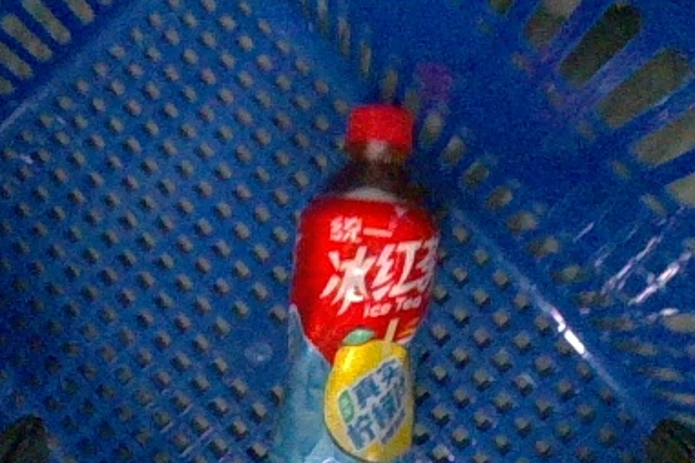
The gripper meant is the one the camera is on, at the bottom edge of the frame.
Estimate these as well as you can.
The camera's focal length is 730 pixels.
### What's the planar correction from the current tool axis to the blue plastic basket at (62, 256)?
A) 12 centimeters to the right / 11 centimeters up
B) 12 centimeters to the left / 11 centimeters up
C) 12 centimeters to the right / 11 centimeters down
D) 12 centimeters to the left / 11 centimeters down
D

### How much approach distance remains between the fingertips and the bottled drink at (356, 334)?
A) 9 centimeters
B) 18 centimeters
B

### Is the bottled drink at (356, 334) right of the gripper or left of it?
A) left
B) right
B

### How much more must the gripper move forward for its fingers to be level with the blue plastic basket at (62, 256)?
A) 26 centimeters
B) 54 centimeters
A

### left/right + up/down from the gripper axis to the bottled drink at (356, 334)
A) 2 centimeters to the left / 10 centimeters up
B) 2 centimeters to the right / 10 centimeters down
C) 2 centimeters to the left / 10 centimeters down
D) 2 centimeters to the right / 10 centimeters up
B

